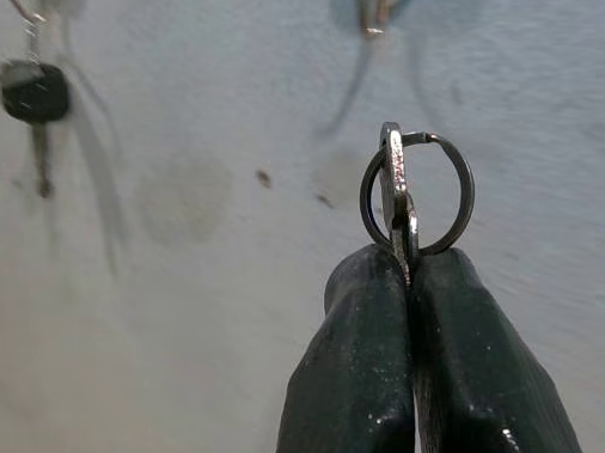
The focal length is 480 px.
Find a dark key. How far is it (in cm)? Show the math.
Position in the image: (35, 89)
Endpoints: (34, 62), (34, 123)
Span in the image = 123 - 62 = 61 px
Actual span ≈ 3.5 cm
Depth = focal length × actual span / span in the image = 480 × 3.5 / 61 = 27.5 cm
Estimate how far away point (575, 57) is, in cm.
14.8
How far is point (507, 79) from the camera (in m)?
0.160
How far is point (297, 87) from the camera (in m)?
0.207
